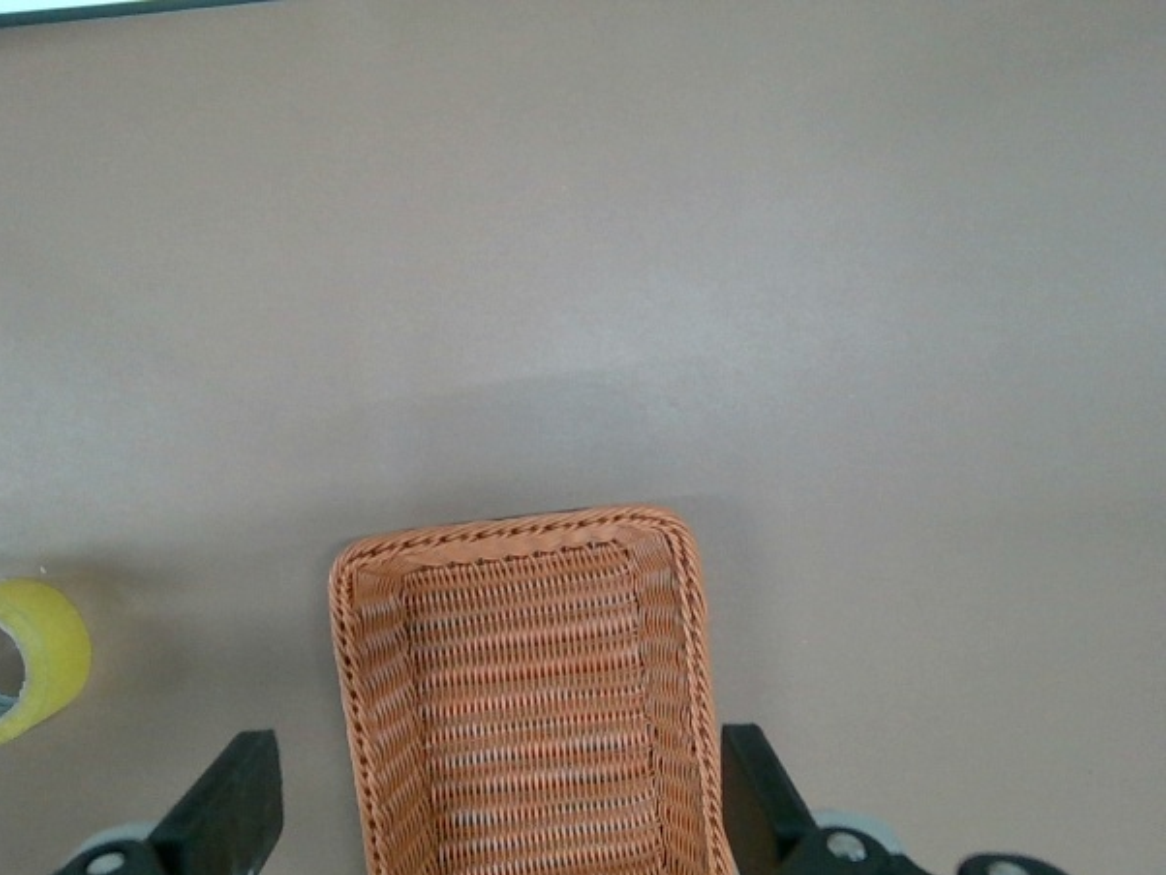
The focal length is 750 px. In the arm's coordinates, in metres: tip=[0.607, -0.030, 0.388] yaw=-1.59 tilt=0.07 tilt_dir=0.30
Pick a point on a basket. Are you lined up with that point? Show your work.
Basket: at (521, 657)
Going straight down, the gripper lands at: (541, 535)
Gap right in the picture ≈ -0.017 m
Gap up in the picture ≈ -0.098 m
Picture right, in the arm's axes = (cos(yaw), sin(yaw)) = (cos(-1.59), sin(-1.59)) = (-0.019, -1.000)
Picture up, in the arm's axes = (-sin(yaw), cos(yaw)) = (1.000, -0.019)
Move = gap right * picture right + gap up * picture up = -0.017 * (-0.019, -1.000) + (-0.098) * (1.000, -0.019) = (-0.098, 0.019) m
New position = tip + move = (0.607, -0.030) + (-0.098, 0.019) = (0.509, -0.011) m
Distance to move = sqrt((-0.098)^2 + 0.019^2) = 0.100 m
Lined up (within 0.02 m)? 0.100 >= 0.02, so no
